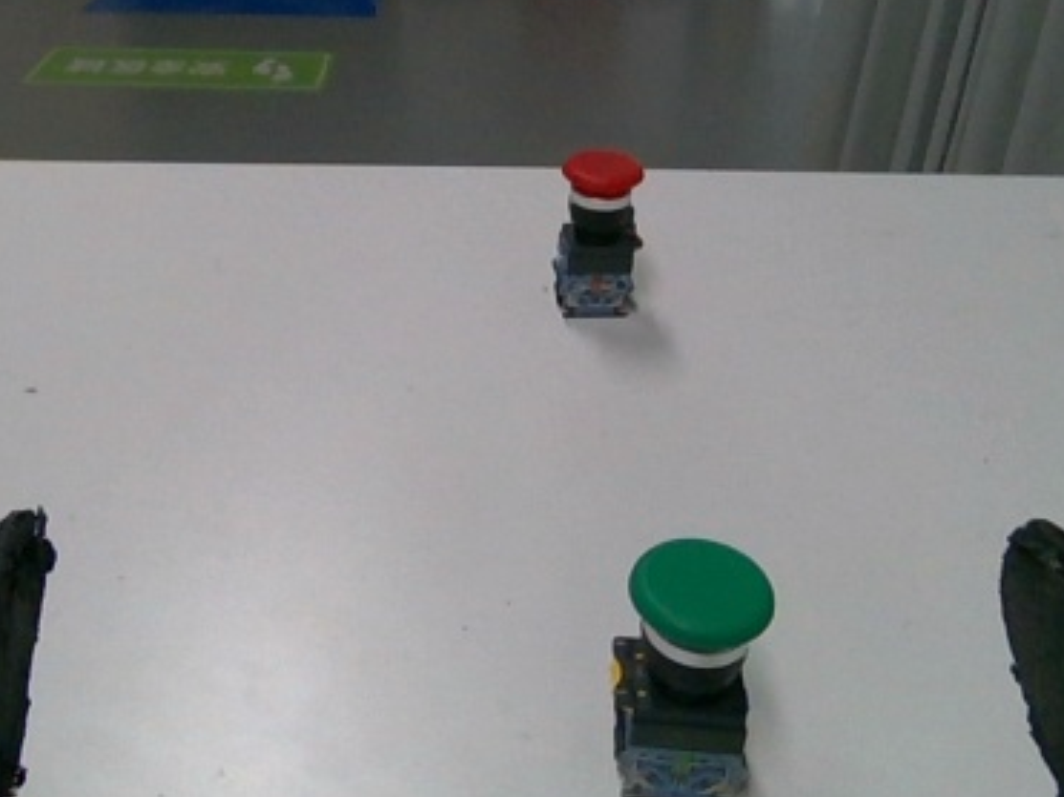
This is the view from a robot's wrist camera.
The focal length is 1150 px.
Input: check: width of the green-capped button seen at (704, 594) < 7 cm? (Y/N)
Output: Y
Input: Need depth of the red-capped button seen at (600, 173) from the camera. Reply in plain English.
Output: The camera sees the red-capped button seen at (600, 173) at a depth of 52.6 cm.
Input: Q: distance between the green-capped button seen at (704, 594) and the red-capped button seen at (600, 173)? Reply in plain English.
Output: Between the green-capped button seen at (704, 594) and the red-capped button seen at (600, 173), the distance is 26.8 cm.
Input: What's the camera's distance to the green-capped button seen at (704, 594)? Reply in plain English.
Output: The green-capped button seen at (704, 594) is at a depth of 29.3 cm.
